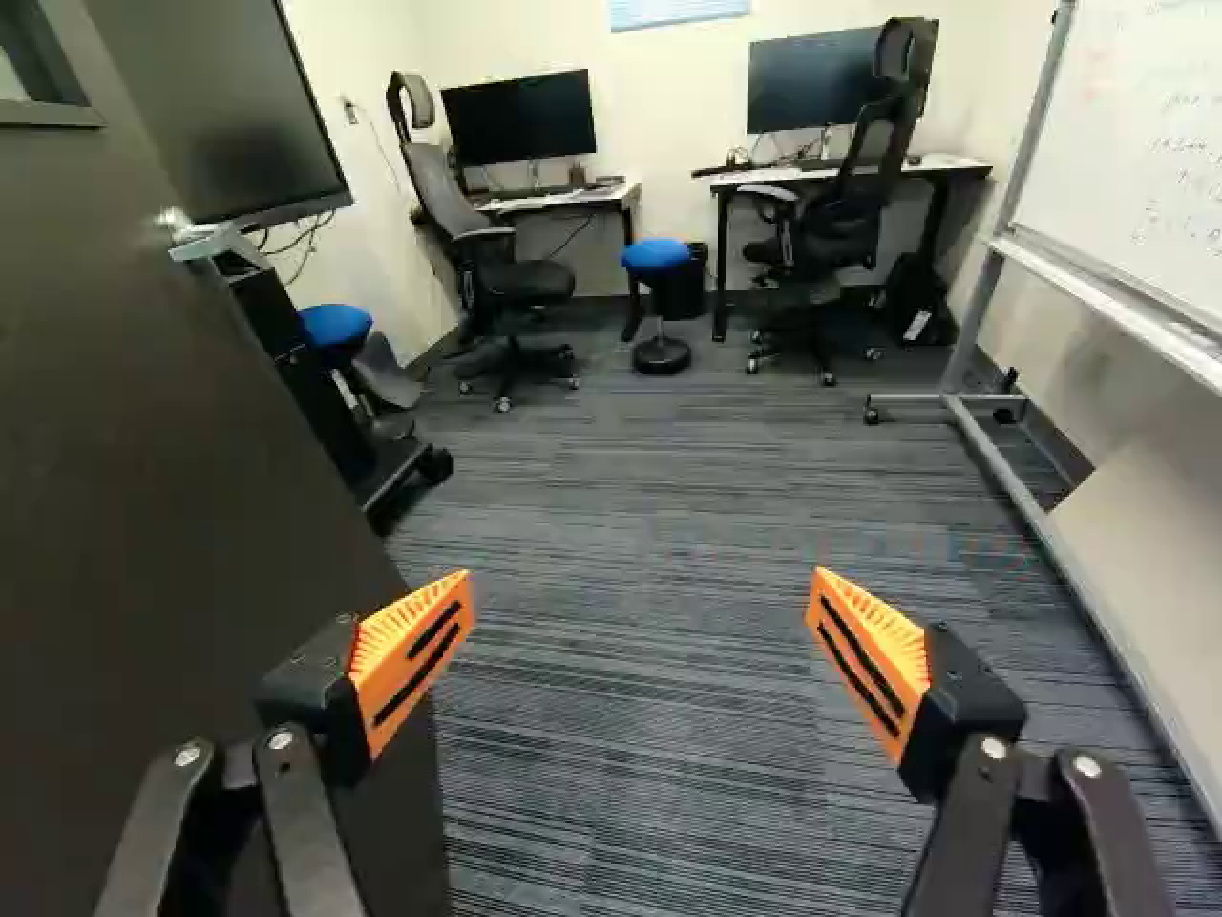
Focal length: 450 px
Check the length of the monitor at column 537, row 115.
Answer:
0.75 metres.
